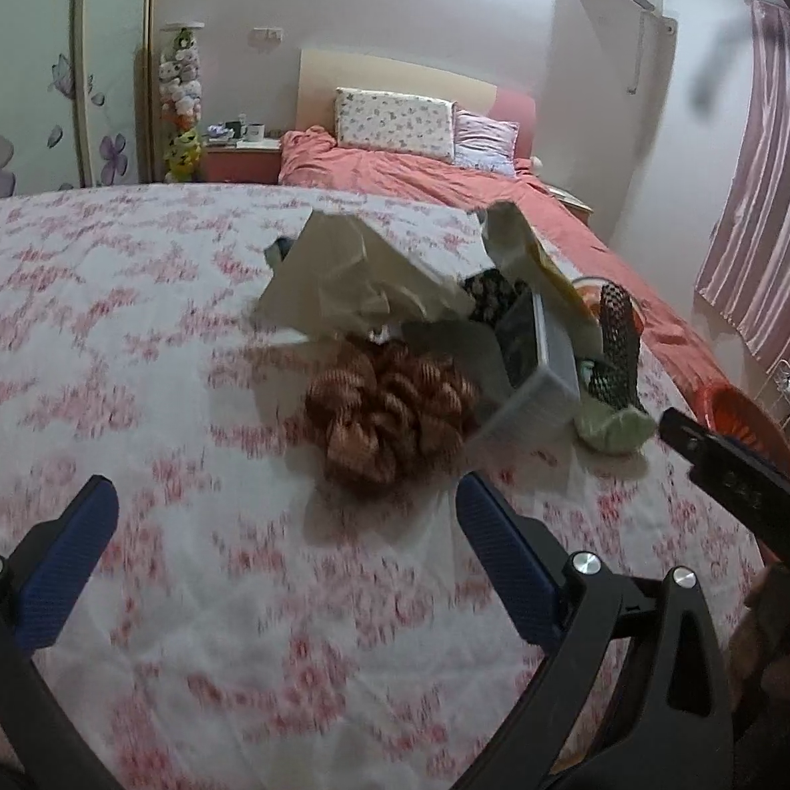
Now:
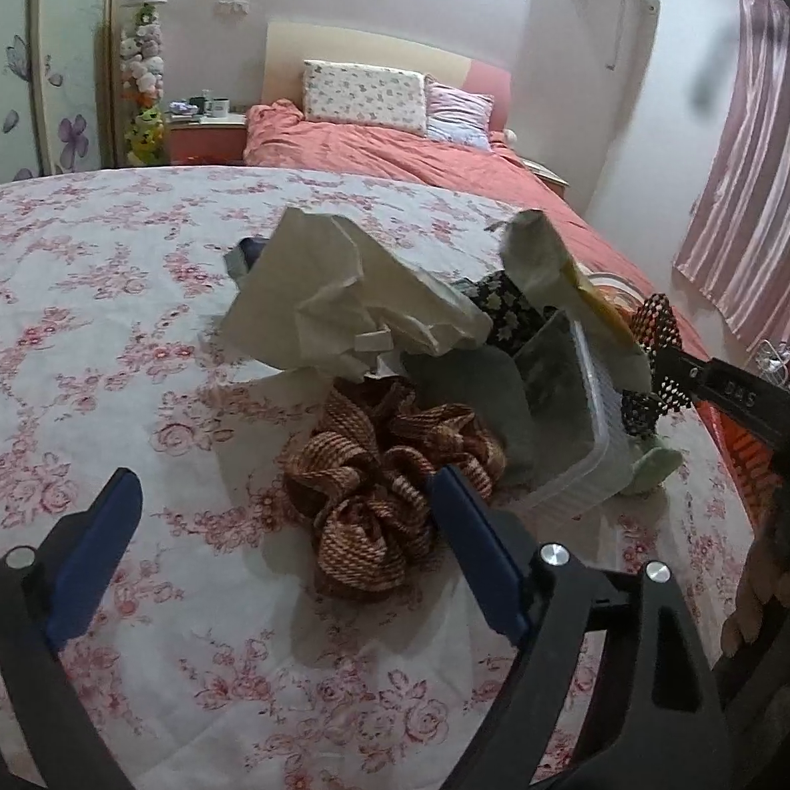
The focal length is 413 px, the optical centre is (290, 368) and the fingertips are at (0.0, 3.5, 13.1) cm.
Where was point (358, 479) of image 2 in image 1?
[360, 399]
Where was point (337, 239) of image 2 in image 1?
[349, 232]
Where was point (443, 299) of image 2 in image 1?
[430, 278]
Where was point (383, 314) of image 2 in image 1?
[383, 287]
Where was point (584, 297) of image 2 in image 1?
[547, 273]
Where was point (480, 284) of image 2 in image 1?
[470, 277]
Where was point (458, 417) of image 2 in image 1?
[440, 361]
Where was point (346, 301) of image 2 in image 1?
[354, 276]
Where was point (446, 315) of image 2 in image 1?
[433, 290]
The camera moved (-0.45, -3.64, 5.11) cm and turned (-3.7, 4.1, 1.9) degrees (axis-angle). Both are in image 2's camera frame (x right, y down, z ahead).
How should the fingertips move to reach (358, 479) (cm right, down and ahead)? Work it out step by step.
Match in image 1: (360, 399)
Lens distortion: small
Corrected for the turn = (360, 399) rotated by (3.7, -4.1, -1.9) degrees = (330, 370)
Shift in y = 370 - 479 = -109 px
Pixels from centre = 370 - 368 = 2 px
Depth = (focal length * move down - pixels from centre * move ahead) / shift = (413 * (-3.64) - 2 * 5.11) / (-109) = (-1503.32 - 10.22) / (-109) = -1513.54 / (-109) = 13.9 cm
Right of the camera: about 2.4 cm
Down from the camera: about 3.9 cm
From the fingertips = (right, down, depth) - fingertips = (2.4, 3.9, 13.9) - (0.0, 3.5, 13.1) = (2.4, 0.4, 0.8) cm
Between the fingers? maybe
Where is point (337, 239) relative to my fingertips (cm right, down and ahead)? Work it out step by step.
Match in image 1: (349, 232)
Lens distortion: small
Corrected for the turn = (349, 232) rotated by (3.7, -4.1, -1.9) degrees = (315, 201)
Shift in y = 201 - 239 = -38 px
Pixels from centre = 201 - 368 = -167 px
Depth = (focal length * move down - pixels from centre * move ahead) / shift = (413 * (-3.64) - (-167) * 5.11) / (-38) = (-1503.32 - (-853.37)) / (-38) = -649.95 / (-38) = 17.1 cm
Right of the camera: about 2.0 cm
Down from the camera: about -5.5 cm
From the fingertips = (right, down, depth) - fingertips = (2.0, -5.5, 17.1) - (0.0, 3.5, 13.1) = (2.0, -9.0, 4.0) cm
Between the fingers? no
